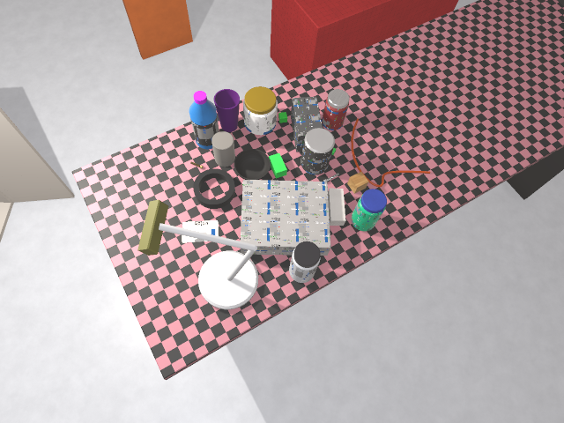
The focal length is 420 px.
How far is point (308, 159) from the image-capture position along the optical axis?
3.408 ft

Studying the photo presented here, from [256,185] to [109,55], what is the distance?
65.99 inches

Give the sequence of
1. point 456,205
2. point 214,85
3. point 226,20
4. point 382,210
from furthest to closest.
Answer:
point 226,20 > point 214,85 > point 456,205 > point 382,210

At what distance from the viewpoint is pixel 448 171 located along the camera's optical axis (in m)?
1.12

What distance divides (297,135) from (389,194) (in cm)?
28.4

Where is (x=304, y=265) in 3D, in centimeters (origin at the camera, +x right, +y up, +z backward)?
(4.6, -11.1, -85.7)

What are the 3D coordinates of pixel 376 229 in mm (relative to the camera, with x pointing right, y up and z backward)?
(235, -45, -1036)

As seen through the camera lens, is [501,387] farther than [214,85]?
No

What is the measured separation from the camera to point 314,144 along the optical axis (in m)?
1.00

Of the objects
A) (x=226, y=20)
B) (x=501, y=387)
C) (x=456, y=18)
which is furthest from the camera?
(x=226, y=20)

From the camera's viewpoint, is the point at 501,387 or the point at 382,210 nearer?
the point at 382,210

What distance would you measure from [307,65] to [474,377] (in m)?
1.51

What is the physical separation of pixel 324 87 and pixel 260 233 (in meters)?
0.52

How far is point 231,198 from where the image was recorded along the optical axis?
1.04 metres

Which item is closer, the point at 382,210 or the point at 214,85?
the point at 382,210

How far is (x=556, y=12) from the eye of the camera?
1.42 m

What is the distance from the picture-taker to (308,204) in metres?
0.99

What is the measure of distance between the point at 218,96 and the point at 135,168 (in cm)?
28.5

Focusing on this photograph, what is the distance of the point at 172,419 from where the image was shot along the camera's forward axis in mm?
1501

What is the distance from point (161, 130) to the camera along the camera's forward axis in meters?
2.03

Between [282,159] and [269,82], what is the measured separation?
1.25m

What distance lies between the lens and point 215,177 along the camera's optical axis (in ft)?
3.52

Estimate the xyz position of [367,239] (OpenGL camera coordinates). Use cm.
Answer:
(21.1, -6.8, -102.3)
